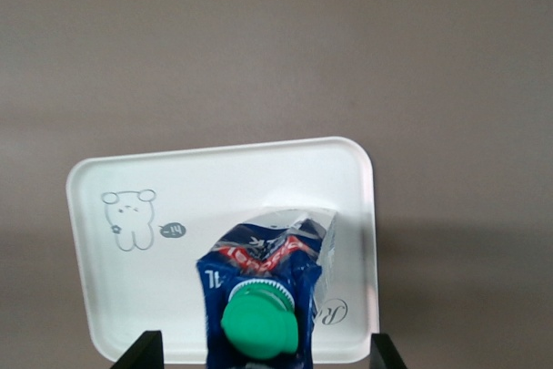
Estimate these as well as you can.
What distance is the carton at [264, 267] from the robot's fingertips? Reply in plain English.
Distance from the claw tips to the carton at [264, 267] is estimated at 0.035m.
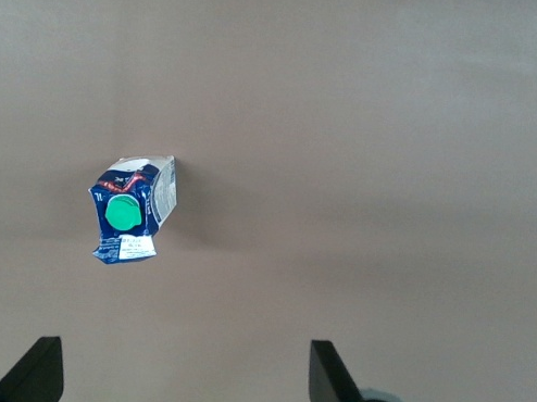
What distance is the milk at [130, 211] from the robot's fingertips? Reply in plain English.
Distance from the claw tips to the milk at [130, 211] is estimated at 0.244m.
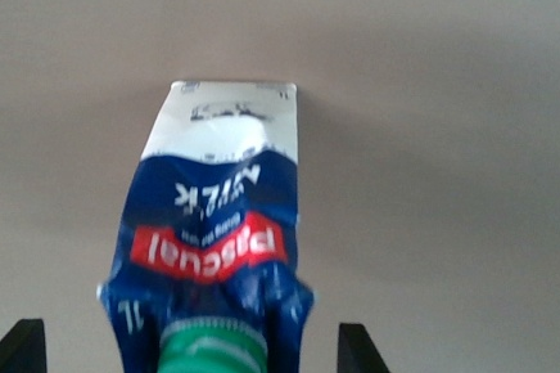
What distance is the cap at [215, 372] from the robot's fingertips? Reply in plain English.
Distance from the claw tips to the cap at [215, 372] is estimated at 0.038m.
